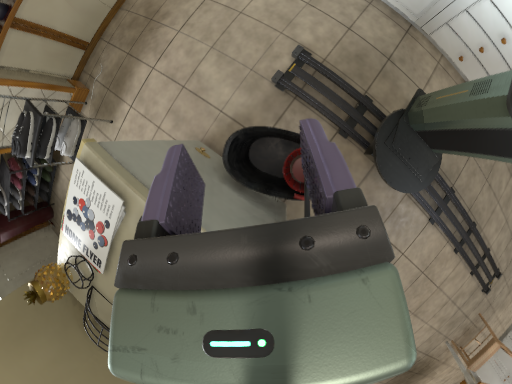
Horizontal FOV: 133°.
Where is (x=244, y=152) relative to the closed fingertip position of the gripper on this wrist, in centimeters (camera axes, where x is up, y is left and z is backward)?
(18.8, 5.5, -103.0)

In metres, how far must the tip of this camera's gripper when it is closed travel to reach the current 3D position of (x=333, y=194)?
0.07

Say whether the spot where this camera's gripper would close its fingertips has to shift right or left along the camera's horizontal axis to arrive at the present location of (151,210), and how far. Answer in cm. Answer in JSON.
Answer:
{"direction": "left", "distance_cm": 4.1}

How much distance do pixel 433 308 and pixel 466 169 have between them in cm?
122.6

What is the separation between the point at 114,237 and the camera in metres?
0.48

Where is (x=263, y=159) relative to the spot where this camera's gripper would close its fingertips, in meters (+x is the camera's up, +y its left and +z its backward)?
(0.164, -0.049, -1.125)

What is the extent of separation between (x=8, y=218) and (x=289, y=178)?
2321 millimetres

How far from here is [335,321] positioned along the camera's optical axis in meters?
0.05

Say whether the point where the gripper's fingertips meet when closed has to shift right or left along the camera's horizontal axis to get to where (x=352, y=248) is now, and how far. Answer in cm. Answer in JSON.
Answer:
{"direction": "right", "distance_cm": 3.4}

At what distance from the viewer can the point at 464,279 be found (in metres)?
1.23

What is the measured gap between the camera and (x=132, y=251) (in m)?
0.07

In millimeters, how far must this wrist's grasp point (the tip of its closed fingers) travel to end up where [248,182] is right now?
821

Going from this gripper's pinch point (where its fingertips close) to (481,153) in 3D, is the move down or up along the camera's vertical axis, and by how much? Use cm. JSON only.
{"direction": "up", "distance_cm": 12.2}

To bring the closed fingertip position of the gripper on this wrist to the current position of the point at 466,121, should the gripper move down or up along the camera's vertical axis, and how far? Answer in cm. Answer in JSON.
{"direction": "up", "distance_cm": 21.5}

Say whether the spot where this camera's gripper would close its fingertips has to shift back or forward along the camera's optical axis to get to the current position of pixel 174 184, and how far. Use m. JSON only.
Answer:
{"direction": "back", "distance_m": 0.028}

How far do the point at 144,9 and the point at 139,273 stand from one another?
6.346 feet

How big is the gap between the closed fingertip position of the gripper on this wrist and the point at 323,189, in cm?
6.1

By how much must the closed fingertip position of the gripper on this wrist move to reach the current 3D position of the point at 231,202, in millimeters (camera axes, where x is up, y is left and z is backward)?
(-59, 80, -641)

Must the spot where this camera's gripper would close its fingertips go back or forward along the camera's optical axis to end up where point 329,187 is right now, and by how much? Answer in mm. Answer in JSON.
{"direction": "back", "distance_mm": 48}

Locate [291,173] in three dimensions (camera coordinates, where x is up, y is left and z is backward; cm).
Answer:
(8.0, -15.4, -94.6)
